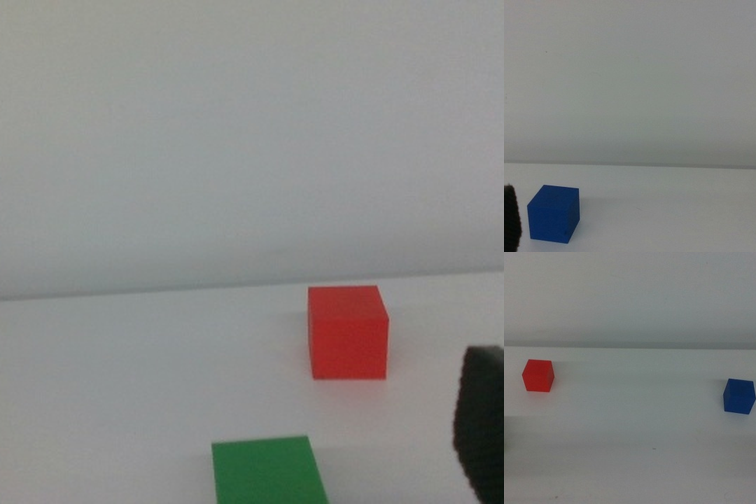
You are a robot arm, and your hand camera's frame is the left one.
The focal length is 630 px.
range to the green cube at [265, 471] from gripper tips (inches):
7.9
